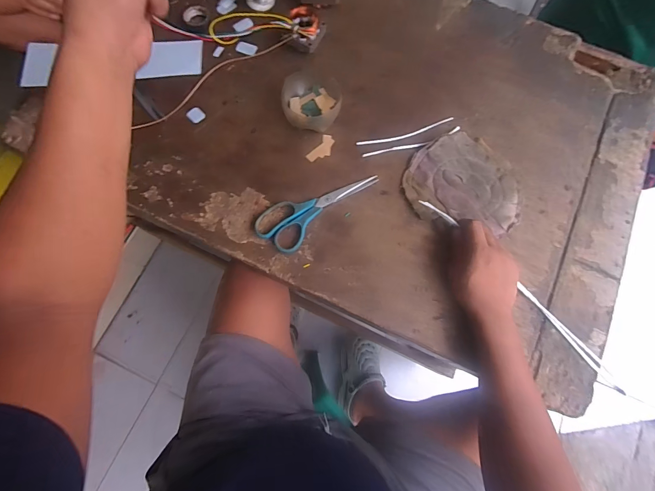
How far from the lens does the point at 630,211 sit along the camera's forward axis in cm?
52.1

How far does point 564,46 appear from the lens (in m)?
0.612

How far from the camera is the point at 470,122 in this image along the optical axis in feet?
1.834

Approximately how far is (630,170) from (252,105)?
2.106 feet

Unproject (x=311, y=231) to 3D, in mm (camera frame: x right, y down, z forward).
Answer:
(-25, -22, 504)

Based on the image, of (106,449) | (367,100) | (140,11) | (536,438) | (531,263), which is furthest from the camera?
(106,449)

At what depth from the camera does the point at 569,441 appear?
106.0 cm

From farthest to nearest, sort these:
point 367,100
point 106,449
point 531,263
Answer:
point 106,449, point 367,100, point 531,263

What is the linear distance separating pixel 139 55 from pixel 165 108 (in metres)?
0.272

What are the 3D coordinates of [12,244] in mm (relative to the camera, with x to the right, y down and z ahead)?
(-246, -1, 257)

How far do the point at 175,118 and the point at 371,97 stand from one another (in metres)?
0.332

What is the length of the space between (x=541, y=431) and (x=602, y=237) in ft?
1.062

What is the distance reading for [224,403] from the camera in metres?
0.505

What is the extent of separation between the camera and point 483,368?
421mm

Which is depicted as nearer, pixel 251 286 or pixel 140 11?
pixel 140 11

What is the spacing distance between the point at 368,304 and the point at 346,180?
19.9 centimetres

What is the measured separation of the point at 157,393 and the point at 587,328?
1.136 meters

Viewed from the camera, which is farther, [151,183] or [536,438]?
[151,183]

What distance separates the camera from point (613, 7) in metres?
0.659

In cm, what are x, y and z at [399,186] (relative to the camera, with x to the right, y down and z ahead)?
(11.5, -9.5, 52.3)

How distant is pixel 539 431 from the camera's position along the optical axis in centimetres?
36.4

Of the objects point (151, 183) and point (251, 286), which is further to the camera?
point (251, 286)

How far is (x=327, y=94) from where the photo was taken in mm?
538
